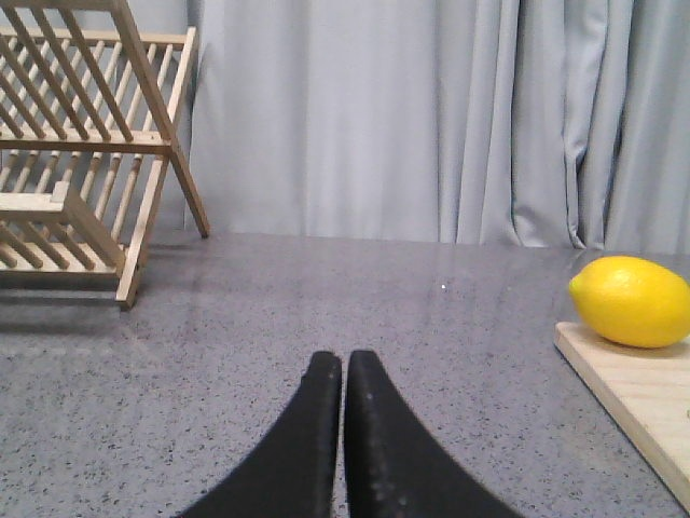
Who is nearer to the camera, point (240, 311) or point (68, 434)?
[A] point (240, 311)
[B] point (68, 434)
[B] point (68, 434)
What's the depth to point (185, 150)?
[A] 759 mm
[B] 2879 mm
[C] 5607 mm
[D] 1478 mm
[A] 759 mm
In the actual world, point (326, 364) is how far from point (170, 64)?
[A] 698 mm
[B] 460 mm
[A] 698 mm
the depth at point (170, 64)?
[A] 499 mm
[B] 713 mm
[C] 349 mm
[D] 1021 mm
[B] 713 mm
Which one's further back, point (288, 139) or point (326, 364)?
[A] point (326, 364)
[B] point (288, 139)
[B] point (288, 139)
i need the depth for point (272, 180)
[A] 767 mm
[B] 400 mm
[A] 767 mm
